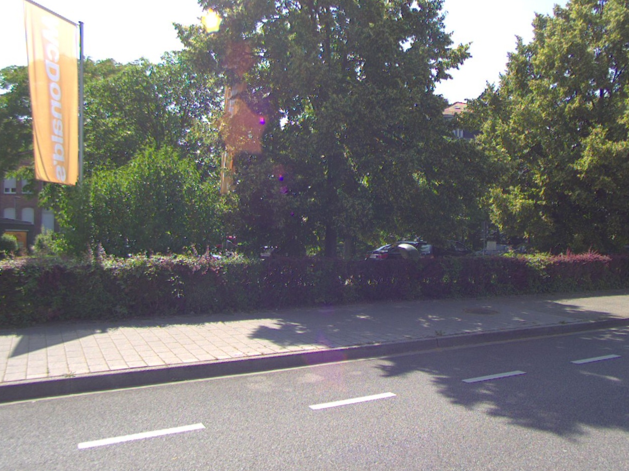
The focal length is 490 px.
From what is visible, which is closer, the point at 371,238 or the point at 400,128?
the point at 400,128

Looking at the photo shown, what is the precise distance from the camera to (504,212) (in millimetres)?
18827

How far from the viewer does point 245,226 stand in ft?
43.2

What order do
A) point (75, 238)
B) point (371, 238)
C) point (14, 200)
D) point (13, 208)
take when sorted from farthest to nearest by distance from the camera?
point (14, 200)
point (13, 208)
point (371, 238)
point (75, 238)

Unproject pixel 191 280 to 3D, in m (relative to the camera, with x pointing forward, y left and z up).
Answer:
(8.62, 2.17, -0.76)

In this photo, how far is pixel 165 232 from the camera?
39.6ft

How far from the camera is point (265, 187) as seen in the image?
37.5 ft

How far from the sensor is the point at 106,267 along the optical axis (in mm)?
8038

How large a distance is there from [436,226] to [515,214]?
6.36m

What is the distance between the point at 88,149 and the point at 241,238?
5.82 m

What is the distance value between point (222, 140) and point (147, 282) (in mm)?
4341

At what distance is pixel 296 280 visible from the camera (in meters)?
9.87

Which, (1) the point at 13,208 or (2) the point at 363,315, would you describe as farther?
(1) the point at 13,208

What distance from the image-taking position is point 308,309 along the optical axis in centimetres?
938

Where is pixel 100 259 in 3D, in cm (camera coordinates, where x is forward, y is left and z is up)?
(953, 420, -45)

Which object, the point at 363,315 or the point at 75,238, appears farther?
the point at 75,238

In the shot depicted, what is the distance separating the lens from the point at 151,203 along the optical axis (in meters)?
9.52

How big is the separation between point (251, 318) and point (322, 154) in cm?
497

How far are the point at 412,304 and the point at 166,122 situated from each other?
1149 centimetres

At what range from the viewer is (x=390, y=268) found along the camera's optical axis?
1083 cm

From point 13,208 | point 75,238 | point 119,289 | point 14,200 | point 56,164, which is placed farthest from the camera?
point 14,200

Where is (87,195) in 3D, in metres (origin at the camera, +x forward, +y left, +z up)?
(9.85, 4.60, 0.78)

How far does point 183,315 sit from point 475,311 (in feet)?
18.1
